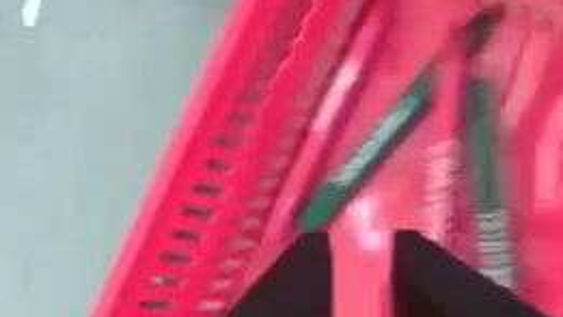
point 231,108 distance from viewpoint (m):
0.17
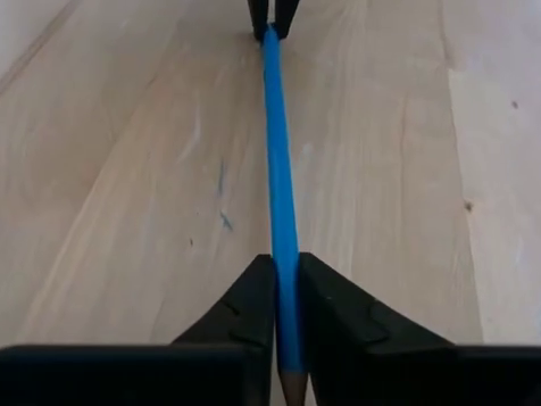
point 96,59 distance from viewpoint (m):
0.15
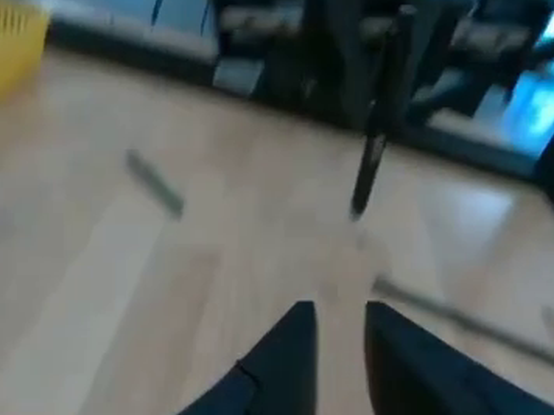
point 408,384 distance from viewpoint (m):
0.07
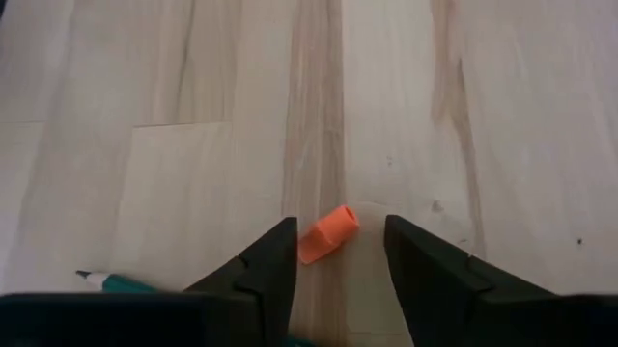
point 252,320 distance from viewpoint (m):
0.05
